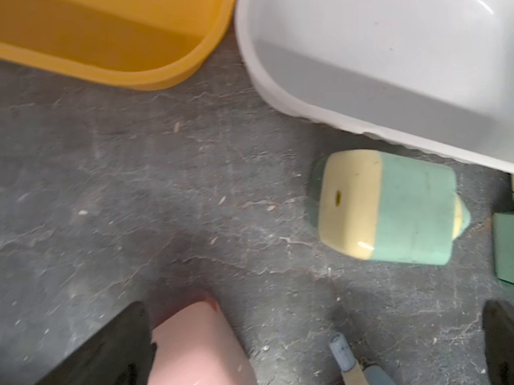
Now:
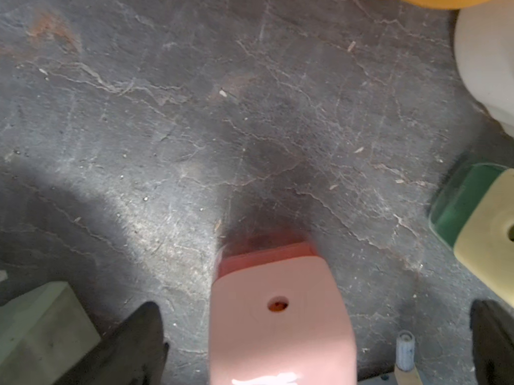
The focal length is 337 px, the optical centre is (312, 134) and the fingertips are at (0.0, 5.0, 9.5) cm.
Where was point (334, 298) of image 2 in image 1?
[202, 324]
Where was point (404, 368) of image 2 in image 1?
[346, 368]
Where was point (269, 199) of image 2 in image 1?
[161, 278]
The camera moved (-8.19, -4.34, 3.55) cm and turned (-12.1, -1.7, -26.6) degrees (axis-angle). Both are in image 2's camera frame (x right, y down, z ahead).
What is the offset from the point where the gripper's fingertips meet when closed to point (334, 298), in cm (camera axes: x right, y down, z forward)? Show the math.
Match in image 1: (202, 324)
Lens distortion: small
Without the rotation = (202, 324) rotated by (12.1, 1.7, 26.6) degrees = (168, 181)
Parallax in x = 168 − 334 = -166 px
Pixels from centre = 168 − 312 = -144 px
Depth = (focal length × move right − pixels from centre × move ahead) ÷ parallax = (337 × (-8.19) − (-144) × 3.55) ÷ (-166) = (-2760.03 − (-511.2)) ÷ (-166) = -2248.83 ÷ (-166) = 13.5 cm
Right of the camera ≈ 0.9 cm
Down from the camera ≈ 6.2 cm
From the fingertips = (right, down, depth) − fingertips = (0.9, 6.2, 13.5) − (0.0, 5.0, 9.5) = (0.9, 1.2, 4.0) cm
Between the fingers? no
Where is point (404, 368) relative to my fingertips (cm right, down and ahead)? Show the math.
Match in image 1: (346, 368)
Lens distortion: small
Without the rotation = (346, 368) rotated by (12.1, 1.7, 26.6) degrees = (270, 271)
Parallax in x = 270 − 404 = -134 px
Pixels from centre = 270 − 312 = -42 px
Depth = (focal length × move right − pixels from centre × move ahead) ÷ parallax = (337 × (-8.19) − (-42) × 3.55) ÷ (-134) = (-2760.03 − (-149.1)) ÷ (-134) = -2610.93 ÷ (-134) = 19.5 cm
Right of the camera ≈ 5.3 cm
Down from the camera ≈ 12.7 cm
From the fingertips = (right, down, depth) − fingertips = (5.3, 12.7, 19.5) − (0.0, 5.0, 9.5) = (5.3, 7.7, 10.0) cm
Between the fingers? no
